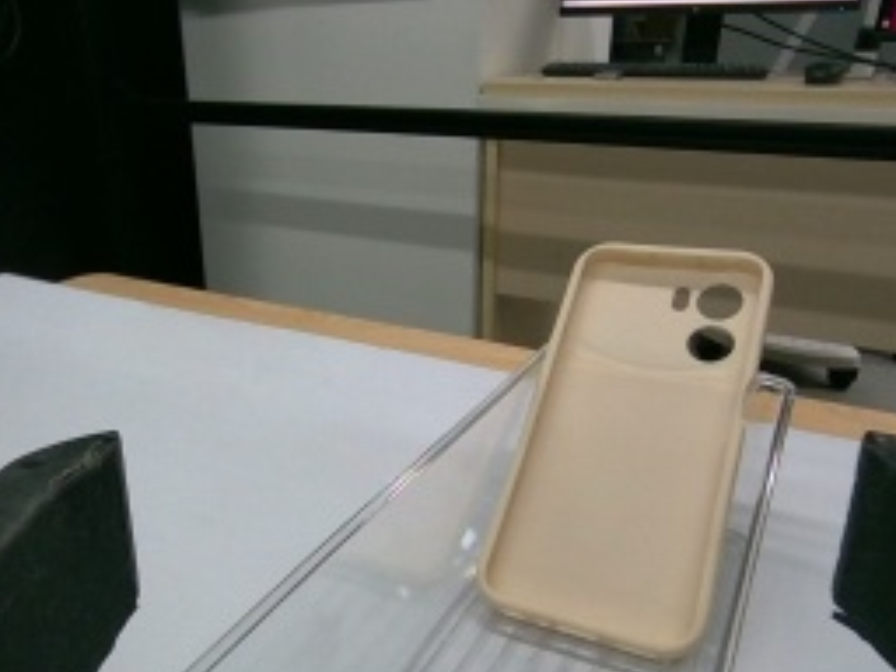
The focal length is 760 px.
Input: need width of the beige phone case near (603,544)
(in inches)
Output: Roughly 3.1 in.
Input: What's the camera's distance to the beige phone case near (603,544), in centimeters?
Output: I'd say 27.3 cm.
